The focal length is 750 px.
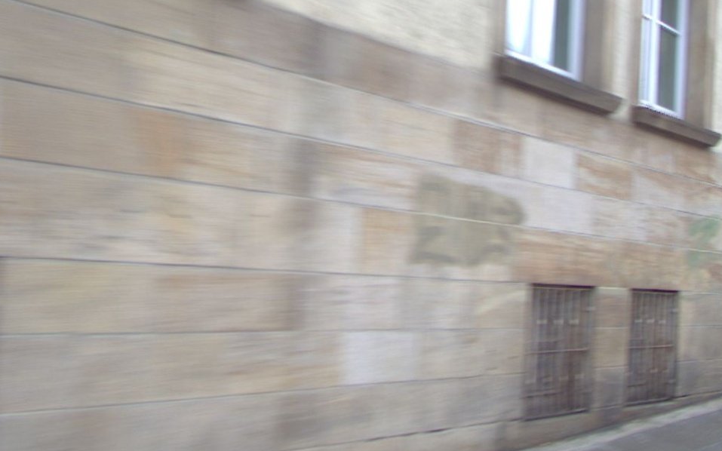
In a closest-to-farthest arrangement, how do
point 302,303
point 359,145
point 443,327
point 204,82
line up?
point 204,82 → point 302,303 → point 359,145 → point 443,327

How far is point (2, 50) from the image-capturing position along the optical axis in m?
2.94

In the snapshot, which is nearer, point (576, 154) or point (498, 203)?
point (498, 203)

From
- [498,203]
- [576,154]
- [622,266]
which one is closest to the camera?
[498,203]

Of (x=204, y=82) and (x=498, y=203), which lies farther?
(x=498, y=203)

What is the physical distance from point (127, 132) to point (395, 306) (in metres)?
1.90

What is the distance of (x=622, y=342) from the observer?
617cm

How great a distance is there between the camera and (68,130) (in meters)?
3.12

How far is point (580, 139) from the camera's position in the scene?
579 centimetres

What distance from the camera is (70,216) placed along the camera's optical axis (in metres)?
3.13

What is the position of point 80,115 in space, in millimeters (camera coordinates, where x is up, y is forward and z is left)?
(457, 3165, 1207)

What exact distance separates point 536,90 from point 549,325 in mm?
1759

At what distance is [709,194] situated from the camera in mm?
7239

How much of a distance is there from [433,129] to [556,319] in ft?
6.46

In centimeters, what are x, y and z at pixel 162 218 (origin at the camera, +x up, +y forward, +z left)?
(3, 343, 92)

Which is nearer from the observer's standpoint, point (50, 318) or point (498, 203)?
point (50, 318)

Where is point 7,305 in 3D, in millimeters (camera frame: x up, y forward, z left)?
(-311, 2950, 1438)

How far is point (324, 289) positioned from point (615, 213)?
9.99 ft

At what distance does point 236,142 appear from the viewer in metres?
3.70

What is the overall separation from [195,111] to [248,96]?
1.06ft

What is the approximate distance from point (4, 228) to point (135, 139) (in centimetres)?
69

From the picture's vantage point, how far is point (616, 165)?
6082 mm

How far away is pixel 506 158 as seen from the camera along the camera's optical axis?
5.16 m
